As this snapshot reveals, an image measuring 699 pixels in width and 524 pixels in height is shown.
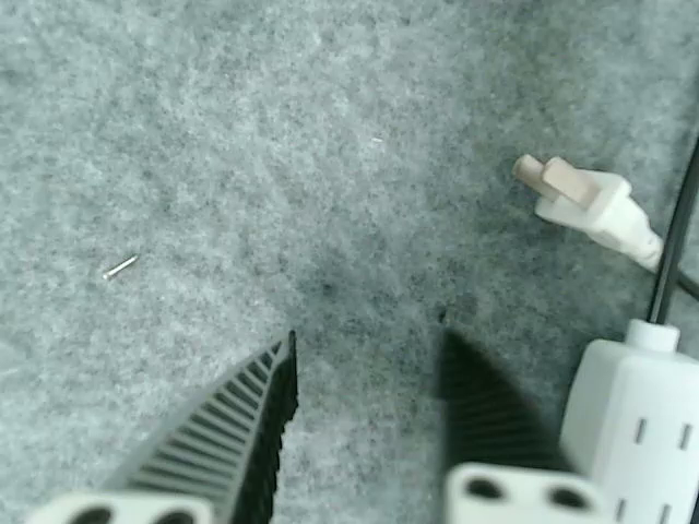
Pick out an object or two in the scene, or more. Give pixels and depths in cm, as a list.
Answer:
- outlet block (639,427): 12.3 cm

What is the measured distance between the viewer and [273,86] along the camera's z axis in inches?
4.96

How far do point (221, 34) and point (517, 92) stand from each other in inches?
3.07

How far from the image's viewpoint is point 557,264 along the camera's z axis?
138mm

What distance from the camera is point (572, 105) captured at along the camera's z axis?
0.438 ft

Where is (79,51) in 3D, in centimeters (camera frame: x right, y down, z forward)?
(-6.6, -5.1, 12.1)

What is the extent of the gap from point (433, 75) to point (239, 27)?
51 mm

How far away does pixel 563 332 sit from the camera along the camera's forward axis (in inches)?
5.53

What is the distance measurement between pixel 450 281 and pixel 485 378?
0.036 meters

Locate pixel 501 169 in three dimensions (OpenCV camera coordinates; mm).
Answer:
(41, -25, 134)

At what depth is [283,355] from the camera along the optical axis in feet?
0.365

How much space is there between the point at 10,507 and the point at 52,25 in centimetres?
12.6

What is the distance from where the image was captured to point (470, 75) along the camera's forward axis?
130 millimetres

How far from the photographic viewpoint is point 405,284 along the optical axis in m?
0.135

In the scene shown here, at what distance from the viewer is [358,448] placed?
0.455 feet
